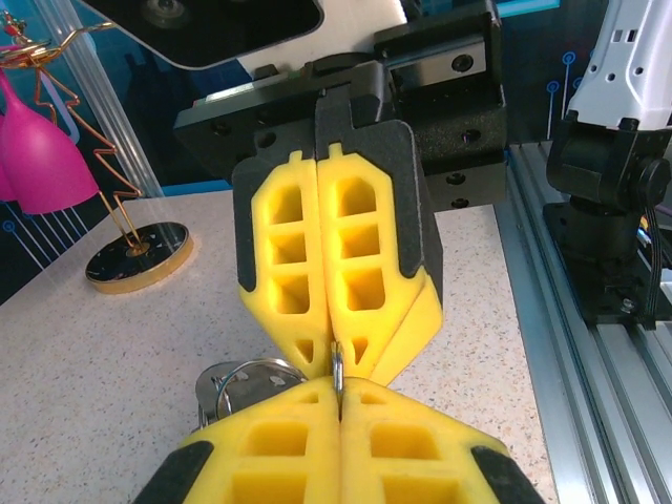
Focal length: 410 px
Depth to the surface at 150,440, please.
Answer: 0.357 m or so.
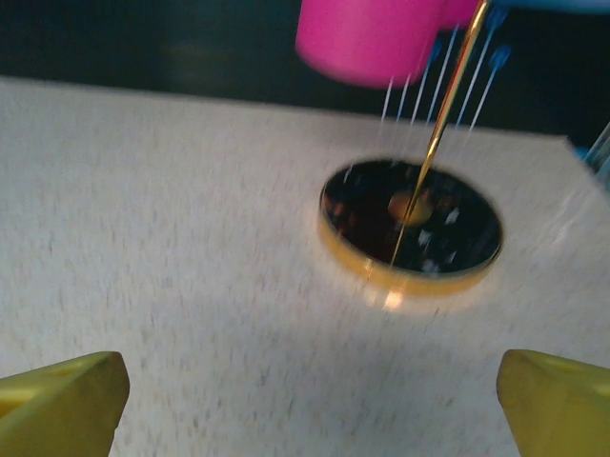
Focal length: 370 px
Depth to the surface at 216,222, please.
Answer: 0.318 m or so.
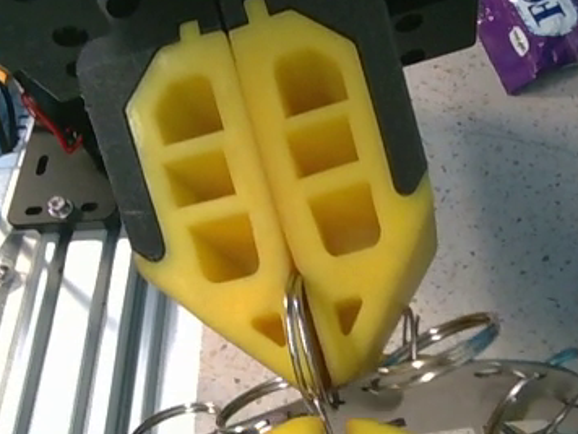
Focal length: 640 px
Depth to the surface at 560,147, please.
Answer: 0.383 m or so.
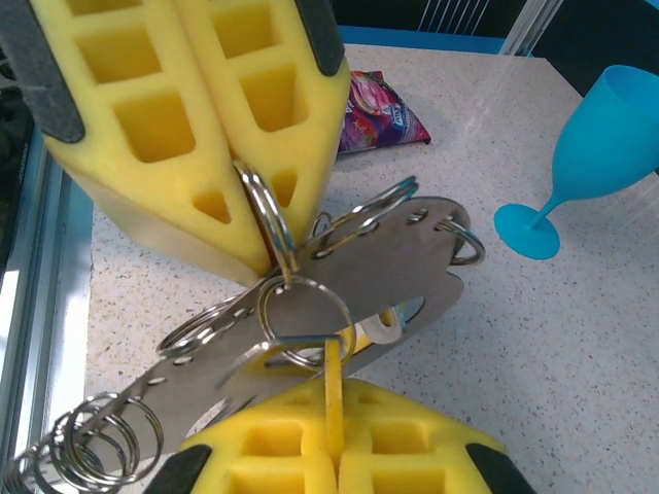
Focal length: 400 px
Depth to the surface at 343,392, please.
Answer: 0.081 m or so.
